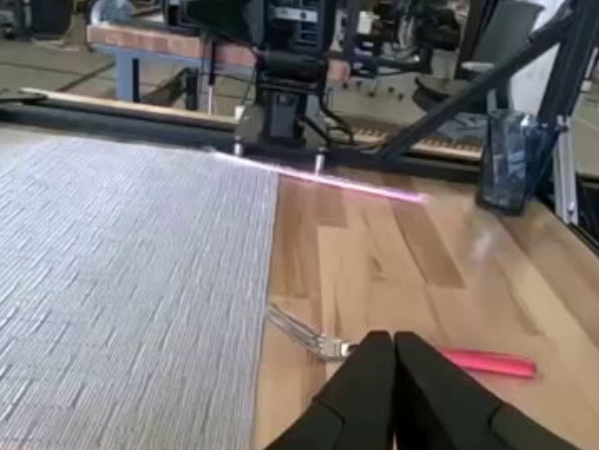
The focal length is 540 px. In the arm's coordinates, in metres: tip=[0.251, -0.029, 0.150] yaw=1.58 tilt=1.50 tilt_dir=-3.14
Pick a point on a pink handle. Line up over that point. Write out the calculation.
Pink handle: pixel (516, 362)
Going straight down, the gripper lands: below the image
Error right in the image ≈ 0.128 m
Error up in the image ≈ 0.232 m
Image right, in the arm's axes = (cos(yaw), sin(yaw)) = (cos(1.58), sin(1.58)) = (-0.009, 1.000)
Image up, in the arm's axes = (-sin(yaw), cos(yaw)) = (-1.000, -0.009)
Move = error right × image right + error up × image up = 0.128 × (-0.009, 1.000) + 0.232 × (-1.000, -0.009) = (-0.233, 0.126) m
New position = tip + move = (0.251, -0.029) + (-0.233, 0.126) = (0.018, 0.097) m
Distance to move = √((-0.233)² + 0.126²) = 0.265 m
Lined up already (within 0.02 m)? 0.265 ≥ 0.02, so no
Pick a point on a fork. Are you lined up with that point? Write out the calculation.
Fork: pixel (330, 347)
Going straight down, the gripper lands: below the image
Error right in the image ≈ -0.003 m
Error up in the image ≈ 0.227 m
Image right, in the arm's axes = (cos(yaw), sin(yaw)) = (cos(1.58), sin(1.58)) = (-0.009, 1.000)
Image up, in the arm's axes = (-sin(yaw), cos(yaw)) = (-1.000, -0.009)
Move = error right × image right + error up × image up = -0.003 × (-0.009, 1.000) + 0.227 × (-1.000, -0.009) = (-0.227, -0.005) m
New position = tip + move = (0.251, -0.029) + (-0.227, -0.005) = (0.024, -0.034) m
Distance to move = √((-0.227)² + (-0.005)²) = 0.227 m
Lined up (within 0.02 m)? 0.227 ≥ 0.02, so no
